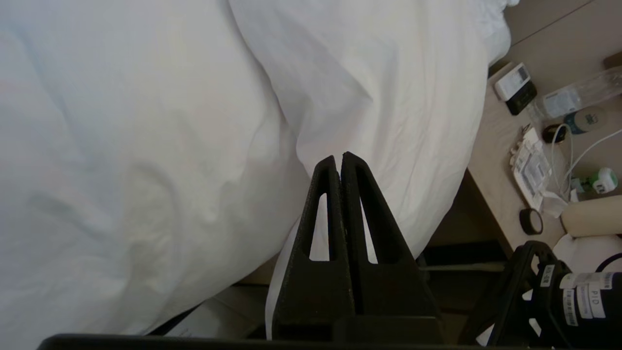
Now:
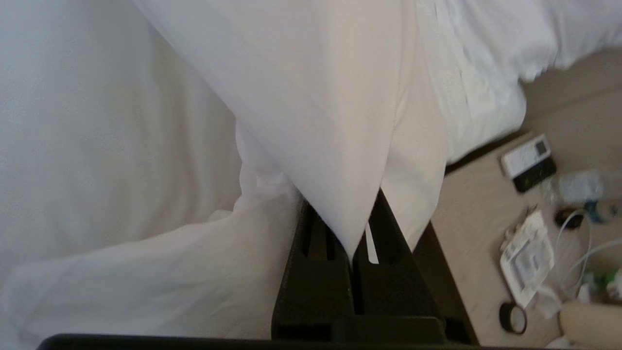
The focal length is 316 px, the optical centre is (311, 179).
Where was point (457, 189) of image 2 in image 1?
hidden
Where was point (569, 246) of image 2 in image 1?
[557, 157]
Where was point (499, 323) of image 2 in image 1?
[521, 227]
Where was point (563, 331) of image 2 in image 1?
[566, 230]
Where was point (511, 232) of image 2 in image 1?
[515, 149]
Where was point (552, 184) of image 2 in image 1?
[537, 105]
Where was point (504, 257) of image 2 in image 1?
[516, 170]
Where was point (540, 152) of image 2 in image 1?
[523, 77]
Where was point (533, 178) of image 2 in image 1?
[523, 99]
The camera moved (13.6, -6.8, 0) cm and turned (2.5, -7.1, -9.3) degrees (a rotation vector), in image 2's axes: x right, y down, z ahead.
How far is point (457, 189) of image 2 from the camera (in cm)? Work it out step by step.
Same point in image 1: hidden, so can't triangulate
Depth by eye ~ 61.2 cm
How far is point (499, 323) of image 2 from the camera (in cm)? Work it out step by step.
Same point in image 1: (521, 227)
Lens distortion: small
With the camera's turn undone = (521, 227) rotated by (-2.5, 7.1, 9.3) degrees = (572, 287)
Shift in x = 572 - 499 = 73 px
Pixels from centre = 572 - 311 = 261 px
Depth = (focal length * move right - pixels from centre * move ahead) / shift = (316 * 13.6 - 261 * 0) / 73 = (4297.6 - 0) / 73 = 4297.6 / 73 = 58.9 cm
